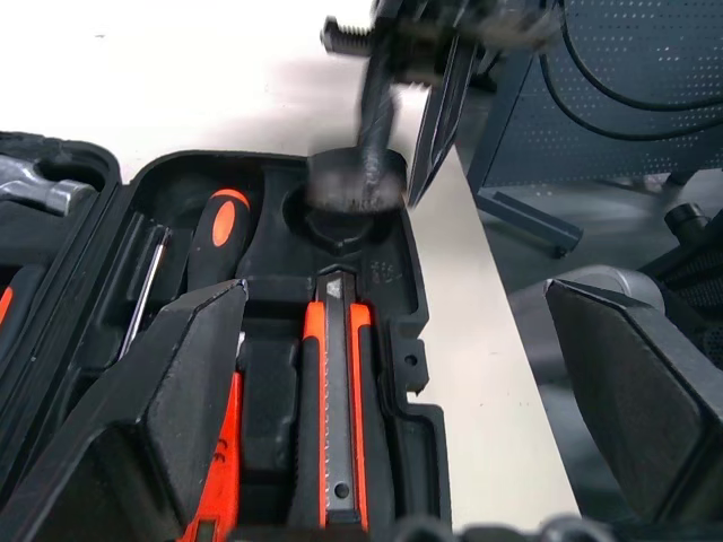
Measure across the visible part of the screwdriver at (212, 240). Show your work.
Actual span ≈ 2.4 cm
Opposite edges: (194, 234), (242, 250)
Apparent span = √((242 − 194)² + (250 − 234)²) = 51 px
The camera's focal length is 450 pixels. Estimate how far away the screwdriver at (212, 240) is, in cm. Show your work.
Depth = focal length × actual span ÷ apparent span = 450 × 2.4 ÷ 51 = 21.2 cm
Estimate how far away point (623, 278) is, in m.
0.389
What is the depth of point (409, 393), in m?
0.192
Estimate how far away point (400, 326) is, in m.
0.184
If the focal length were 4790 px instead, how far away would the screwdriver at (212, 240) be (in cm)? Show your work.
Depth = focal length × actual span ÷ apparent span = 4790 × 2.4 ÷ 51 = 225.4 cm
